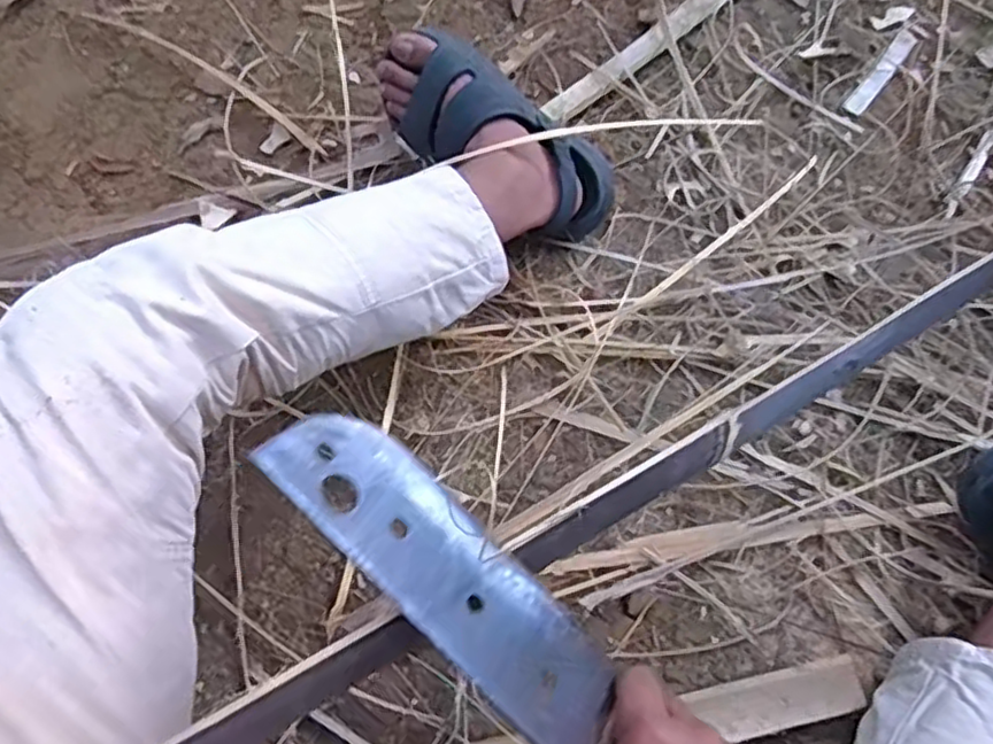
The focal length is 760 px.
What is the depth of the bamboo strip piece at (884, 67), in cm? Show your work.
Edge pixels: (911, 32), (848, 113)
Real size ≈ 11.7 cm
Apparent size = √((911 - 848)² + (113 - 32)²) = 103 px
Distance = focal length × real size / apparent size = 760 × 11.7 / 103 = 86.3 cm
